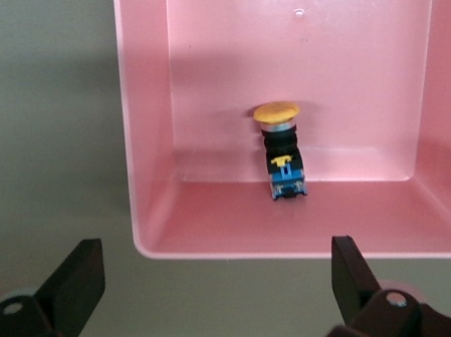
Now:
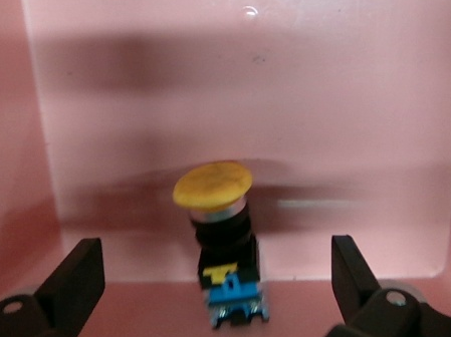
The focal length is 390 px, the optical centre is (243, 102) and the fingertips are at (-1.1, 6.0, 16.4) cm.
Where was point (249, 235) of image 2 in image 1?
[296, 143]
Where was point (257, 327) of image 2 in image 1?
[300, 200]
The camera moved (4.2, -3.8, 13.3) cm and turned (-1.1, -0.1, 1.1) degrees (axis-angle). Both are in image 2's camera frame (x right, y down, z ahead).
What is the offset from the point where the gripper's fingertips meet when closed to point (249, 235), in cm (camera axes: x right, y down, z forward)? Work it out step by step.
Match in image 1: (296, 143)
Lens distortion: small
Corrected for the turn = (296, 143) rotated by (1.1, 0.1, -1.1) degrees = (297, 134)
Shift in y = 134 - 235 = -101 px
Pixels from centre = 134 - 102 = 32 px
Depth = (focal length * move down - pixels from centre * move ahead) / shift = (390 * (-3.8) - 32 * 13.3) / (-101) = (-1482 - 425.6) / (-101) = -1907.6 / (-101) = 18.9 cm
Right of the camera = (x - centre x) * depth / focal length = (249 - 243) * 18.9 / 390 = 0.3 cm
Down from the camera = (y - centre y) * depth / focal length = (235 - 102) * 18.9 / 390 = 6.4 cm
Offset = (right, down, depth) - fingertips = (0.3, 6.4, 18.9) - (-1.1, 6.0, 16.4) = (1.4, 0.4, 2.5) cm
Between the fingers? no
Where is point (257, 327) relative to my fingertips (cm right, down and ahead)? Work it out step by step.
Match in image 1: (300, 200)
Lens distortion: small
Corrected for the turn = (300, 200) rotated by (1.1, 0.1, -1.1) degrees = (302, 191)
Shift in y = 191 - 327 = -136 px
Pixels from centre = 191 - 102 = 89 px
Depth = (focal length * move down - pixels from centre * move ahead) / shift = (390 * (-3.8) - 89 * 13.3) / (-136) = (-1482 - 1183.7) / (-136) = -2665.7 / (-136) = 19.6 cm
Right of the camera = (x - centre x) * depth / focal length = (257 - 243) * 19.6 / 390 = 0.7 cm
Down from the camera = (y - centre y) * depth / focal length = (327 - 102) * 19.6 / 390 = 11.3 cm
Offset = (right, down, depth) - fingertips = (0.7, 11.3, 19.6) - (-1.1, 6.0, 16.4) = (1.8, 5.3, 3.2) cm
Between the fingers? no
